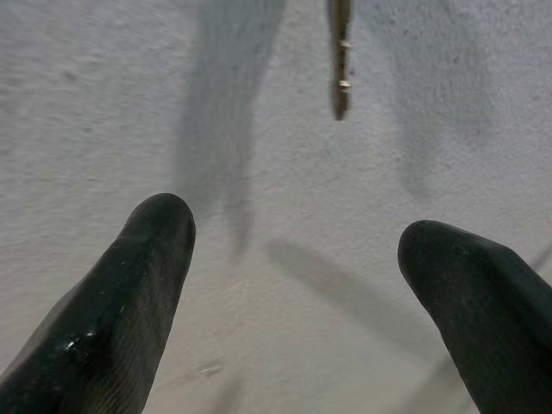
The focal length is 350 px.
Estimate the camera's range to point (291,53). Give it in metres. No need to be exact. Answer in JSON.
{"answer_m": 0.11}
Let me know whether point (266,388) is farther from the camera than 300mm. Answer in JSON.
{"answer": false}
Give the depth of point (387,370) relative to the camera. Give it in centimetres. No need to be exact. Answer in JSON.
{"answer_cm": 28}
